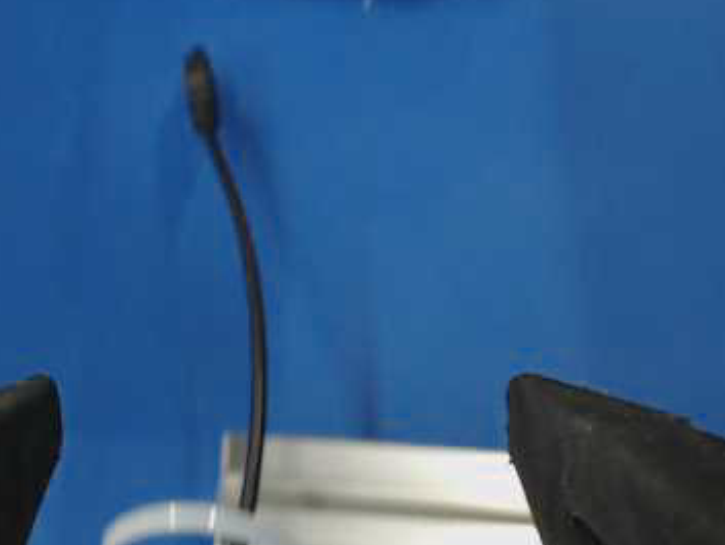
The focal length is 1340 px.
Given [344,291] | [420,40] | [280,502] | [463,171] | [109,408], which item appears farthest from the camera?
[420,40]

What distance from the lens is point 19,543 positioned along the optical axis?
0.457ft

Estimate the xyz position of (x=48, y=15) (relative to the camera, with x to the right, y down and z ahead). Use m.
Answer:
(-0.097, -0.080, 0.414)

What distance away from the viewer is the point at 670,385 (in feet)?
1.169

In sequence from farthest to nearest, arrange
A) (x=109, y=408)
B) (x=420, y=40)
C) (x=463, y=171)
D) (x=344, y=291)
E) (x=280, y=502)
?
(x=420, y=40)
(x=463, y=171)
(x=344, y=291)
(x=109, y=408)
(x=280, y=502)

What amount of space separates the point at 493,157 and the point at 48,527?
0.172 m

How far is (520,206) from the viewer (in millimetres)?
389

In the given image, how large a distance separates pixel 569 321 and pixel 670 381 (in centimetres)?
3.1

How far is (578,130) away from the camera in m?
0.411

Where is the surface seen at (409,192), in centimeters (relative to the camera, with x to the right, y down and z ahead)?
(1.4, -2.3, 38.8)

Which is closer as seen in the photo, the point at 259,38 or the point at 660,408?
the point at 660,408

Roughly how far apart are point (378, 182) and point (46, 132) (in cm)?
9.7

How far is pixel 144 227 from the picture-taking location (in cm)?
36.8

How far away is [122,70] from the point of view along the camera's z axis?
0.404 metres

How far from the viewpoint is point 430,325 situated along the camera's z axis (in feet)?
1.179

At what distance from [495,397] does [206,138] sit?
0.110m

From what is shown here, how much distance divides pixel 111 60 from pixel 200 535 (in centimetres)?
16.2

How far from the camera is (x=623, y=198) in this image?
39.6 cm

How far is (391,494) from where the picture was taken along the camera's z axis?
29.3 cm

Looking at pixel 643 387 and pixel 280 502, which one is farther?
pixel 643 387

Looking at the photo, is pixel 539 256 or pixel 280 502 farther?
pixel 539 256

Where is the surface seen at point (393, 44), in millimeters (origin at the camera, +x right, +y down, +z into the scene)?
(10, -72, 425)

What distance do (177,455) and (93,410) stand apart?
0.025 metres
